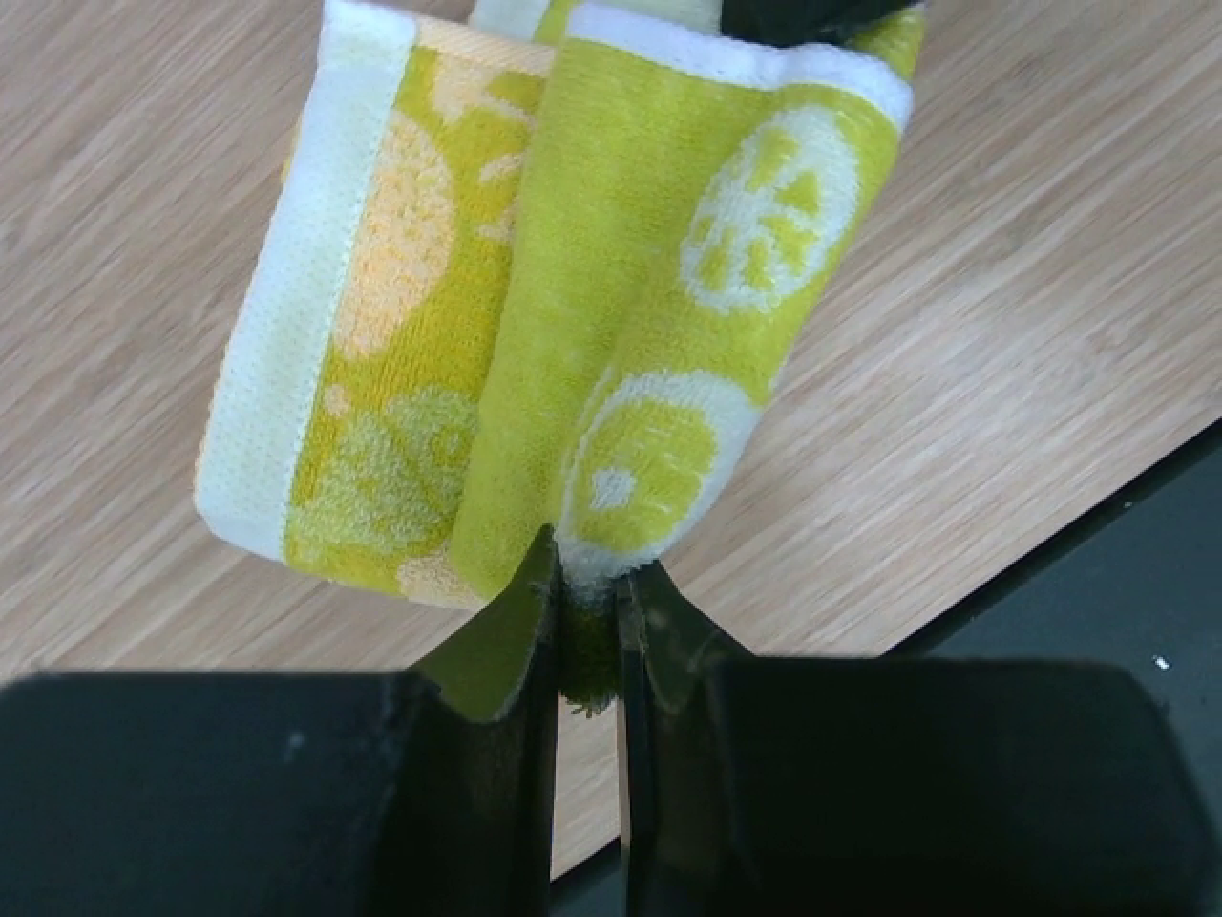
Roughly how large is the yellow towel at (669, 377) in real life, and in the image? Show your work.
True size ≈ 9.2 cm
Endpoints: (632, 566), (735, 43)
Apparent size = sqrt((735 - 632)^2 + (566 - 43)^2) = 533 px
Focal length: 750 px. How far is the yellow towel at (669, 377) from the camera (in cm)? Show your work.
Depth = focal length * true size / apparent size = 750 * 9.2 / 533 = 12.9 cm
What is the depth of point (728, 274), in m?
0.120
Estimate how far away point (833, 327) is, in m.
0.177
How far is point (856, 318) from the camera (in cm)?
17.6
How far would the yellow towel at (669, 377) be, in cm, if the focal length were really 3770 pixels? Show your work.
Depth = focal length * true size / apparent size = 3770 * 9.2 / 533 = 65.1 cm
